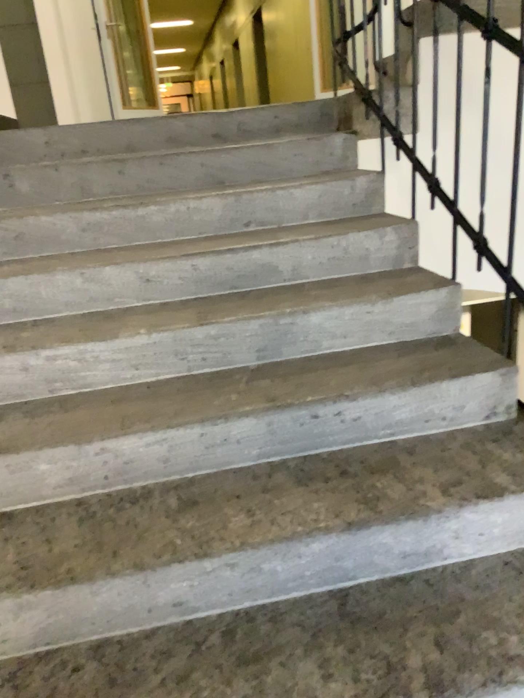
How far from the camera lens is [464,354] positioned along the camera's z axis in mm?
1606

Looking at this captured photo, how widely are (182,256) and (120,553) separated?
3.36ft

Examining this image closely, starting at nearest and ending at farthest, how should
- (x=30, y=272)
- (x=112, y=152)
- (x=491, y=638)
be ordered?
(x=491, y=638), (x=30, y=272), (x=112, y=152)

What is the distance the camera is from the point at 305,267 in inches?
76.2

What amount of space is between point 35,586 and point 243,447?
1.79 ft

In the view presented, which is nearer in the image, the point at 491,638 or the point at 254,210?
the point at 491,638

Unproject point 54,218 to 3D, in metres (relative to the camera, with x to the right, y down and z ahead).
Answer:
(-0.74, -0.44, 2.06)

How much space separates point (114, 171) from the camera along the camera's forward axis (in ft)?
7.66

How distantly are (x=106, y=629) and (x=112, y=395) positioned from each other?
59 centimetres

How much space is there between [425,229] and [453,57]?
28.1 inches

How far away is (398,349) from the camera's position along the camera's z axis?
5.54 feet

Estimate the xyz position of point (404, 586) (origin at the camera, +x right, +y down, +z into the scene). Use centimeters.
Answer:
(30, 52, 122)

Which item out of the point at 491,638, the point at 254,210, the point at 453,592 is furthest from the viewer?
the point at 254,210

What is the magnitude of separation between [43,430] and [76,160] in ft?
4.67

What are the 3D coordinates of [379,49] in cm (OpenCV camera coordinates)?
(46, -114, 223)

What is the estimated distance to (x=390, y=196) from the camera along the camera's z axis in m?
2.28

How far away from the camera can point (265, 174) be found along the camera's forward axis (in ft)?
7.89

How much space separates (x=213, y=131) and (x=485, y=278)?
4.42 feet

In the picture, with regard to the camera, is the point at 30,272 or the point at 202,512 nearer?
the point at 202,512

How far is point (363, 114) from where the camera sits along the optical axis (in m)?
2.41

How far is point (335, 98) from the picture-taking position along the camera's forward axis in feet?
8.33

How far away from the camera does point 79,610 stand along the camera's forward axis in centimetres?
115

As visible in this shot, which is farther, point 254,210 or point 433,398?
point 254,210
